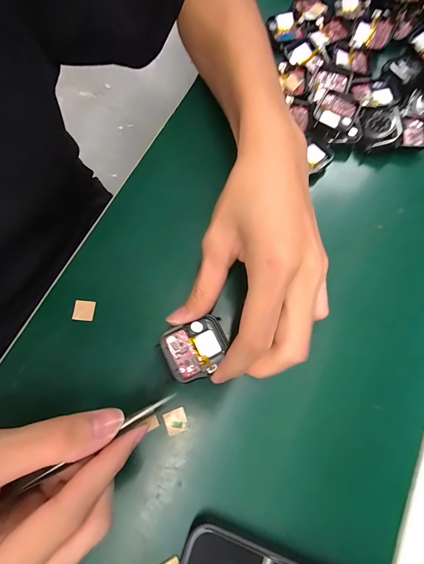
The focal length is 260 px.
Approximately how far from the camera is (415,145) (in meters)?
0.241

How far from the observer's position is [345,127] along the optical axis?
0.235 metres

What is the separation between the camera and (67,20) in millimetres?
216

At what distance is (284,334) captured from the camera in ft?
0.506

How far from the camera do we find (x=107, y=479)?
0.138 meters

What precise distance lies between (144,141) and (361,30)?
4.247ft

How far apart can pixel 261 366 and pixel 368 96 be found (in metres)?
0.281

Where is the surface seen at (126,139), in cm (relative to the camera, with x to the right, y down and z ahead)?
(-44.3, -73.9, 136.4)

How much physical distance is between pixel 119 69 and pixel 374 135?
1.398 m

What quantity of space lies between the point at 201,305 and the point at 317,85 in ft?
0.818

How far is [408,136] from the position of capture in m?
0.243

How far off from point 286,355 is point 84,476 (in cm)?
12.4

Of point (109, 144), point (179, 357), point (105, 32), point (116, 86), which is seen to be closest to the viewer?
point (179, 357)

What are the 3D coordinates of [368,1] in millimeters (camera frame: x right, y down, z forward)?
(170, -305, 286)

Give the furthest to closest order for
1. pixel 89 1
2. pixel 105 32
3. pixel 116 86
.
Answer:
pixel 116 86 → pixel 105 32 → pixel 89 1

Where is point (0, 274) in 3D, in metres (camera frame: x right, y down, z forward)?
(-0.275, -0.010, 0.343)

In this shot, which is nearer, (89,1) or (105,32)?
(89,1)

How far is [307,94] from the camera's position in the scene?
0.253 m

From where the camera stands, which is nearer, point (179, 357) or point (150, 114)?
point (179, 357)

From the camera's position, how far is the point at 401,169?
25.3cm

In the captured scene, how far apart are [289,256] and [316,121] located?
0.549ft

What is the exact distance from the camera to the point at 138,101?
1.285m

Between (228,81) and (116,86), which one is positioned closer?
(228,81)
